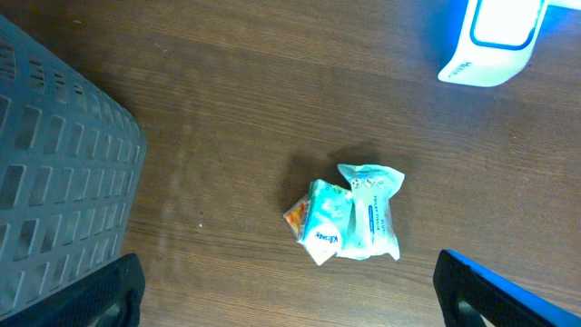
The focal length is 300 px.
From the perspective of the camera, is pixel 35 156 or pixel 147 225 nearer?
pixel 35 156

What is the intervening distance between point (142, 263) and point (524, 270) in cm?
50.5

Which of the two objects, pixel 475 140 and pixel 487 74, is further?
pixel 475 140

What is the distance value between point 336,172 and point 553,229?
307 millimetres

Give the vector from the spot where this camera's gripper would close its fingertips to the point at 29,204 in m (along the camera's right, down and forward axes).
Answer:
(-0.177, -0.006, 0.103)

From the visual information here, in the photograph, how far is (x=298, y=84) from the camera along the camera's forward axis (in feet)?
1.319

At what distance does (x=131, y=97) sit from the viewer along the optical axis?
39.3 cm

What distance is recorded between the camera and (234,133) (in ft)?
1.294

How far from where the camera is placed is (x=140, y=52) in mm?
399

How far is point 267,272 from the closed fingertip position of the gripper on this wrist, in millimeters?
307

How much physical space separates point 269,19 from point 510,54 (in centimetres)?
30.6

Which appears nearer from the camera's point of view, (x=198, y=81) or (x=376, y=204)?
(x=376, y=204)

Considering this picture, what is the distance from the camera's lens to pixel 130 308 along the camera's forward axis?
8.8cm

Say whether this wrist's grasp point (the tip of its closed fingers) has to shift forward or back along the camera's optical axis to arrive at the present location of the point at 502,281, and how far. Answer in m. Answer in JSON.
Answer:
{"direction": "back", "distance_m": 0.023}

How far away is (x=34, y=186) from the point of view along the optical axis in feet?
0.653

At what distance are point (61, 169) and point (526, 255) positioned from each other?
0.535 metres

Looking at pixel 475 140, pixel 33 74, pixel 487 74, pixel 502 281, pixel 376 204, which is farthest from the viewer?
pixel 475 140

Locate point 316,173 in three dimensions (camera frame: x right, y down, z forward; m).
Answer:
(0.034, 0.012, 0.393)

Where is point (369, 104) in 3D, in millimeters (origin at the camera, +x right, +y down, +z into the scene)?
(108, -82, 403)

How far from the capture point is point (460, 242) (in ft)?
1.287

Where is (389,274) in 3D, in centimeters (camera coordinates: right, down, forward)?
(13.0, 14.6, 38.6)

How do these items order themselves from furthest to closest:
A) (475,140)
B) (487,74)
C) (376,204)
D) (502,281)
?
(475,140) > (487,74) > (376,204) > (502,281)

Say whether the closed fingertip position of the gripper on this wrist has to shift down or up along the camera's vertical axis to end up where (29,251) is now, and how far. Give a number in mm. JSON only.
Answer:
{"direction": "down", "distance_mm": 28}

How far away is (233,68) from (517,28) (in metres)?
0.350

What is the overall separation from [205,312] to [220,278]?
4.6 cm

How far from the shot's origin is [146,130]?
0.391 m

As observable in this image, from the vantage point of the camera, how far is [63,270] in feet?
0.830
